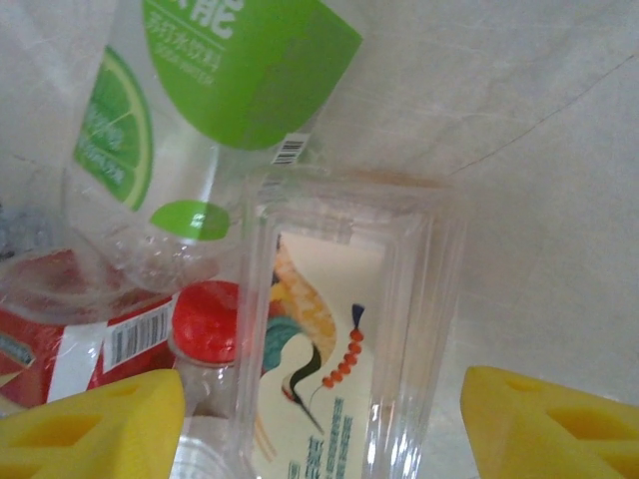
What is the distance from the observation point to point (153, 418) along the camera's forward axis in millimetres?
78

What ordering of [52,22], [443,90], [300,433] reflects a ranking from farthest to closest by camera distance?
[52,22] → [443,90] → [300,433]

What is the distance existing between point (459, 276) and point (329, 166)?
60mm

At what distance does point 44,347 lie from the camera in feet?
0.424

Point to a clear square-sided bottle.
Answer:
[344,329]

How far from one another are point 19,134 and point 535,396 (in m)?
0.261

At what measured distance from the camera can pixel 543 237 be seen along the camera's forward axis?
0.122 m

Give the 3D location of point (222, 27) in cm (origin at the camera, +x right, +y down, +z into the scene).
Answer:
(-2.1, -4.9, 8.9)

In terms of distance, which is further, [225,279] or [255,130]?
[225,279]

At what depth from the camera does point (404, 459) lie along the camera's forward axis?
0.156 metres

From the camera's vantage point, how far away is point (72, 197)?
123 mm

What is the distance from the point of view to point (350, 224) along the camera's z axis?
0.285ft

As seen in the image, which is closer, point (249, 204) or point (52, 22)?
point (249, 204)

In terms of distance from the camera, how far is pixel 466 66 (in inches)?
4.77

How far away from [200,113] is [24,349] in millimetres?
104

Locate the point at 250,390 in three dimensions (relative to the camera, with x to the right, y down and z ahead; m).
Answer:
(-0.018, 0.041, 0.106)

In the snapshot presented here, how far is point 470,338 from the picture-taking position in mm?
137

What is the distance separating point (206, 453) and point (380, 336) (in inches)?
6.23
